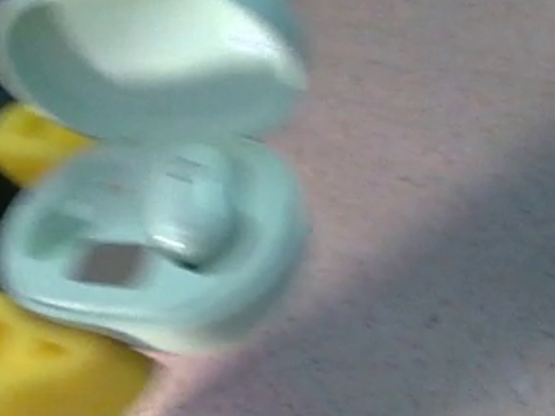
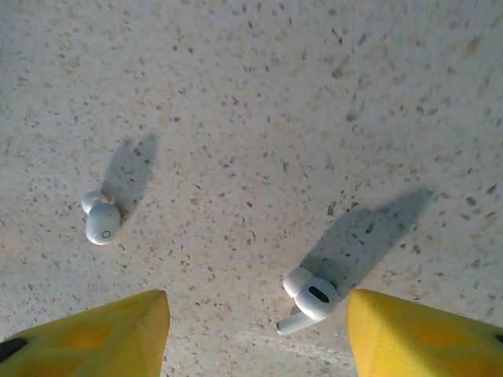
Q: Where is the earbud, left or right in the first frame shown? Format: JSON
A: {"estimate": "left"}
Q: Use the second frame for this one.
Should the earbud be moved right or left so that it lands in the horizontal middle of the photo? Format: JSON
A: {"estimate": "right"}
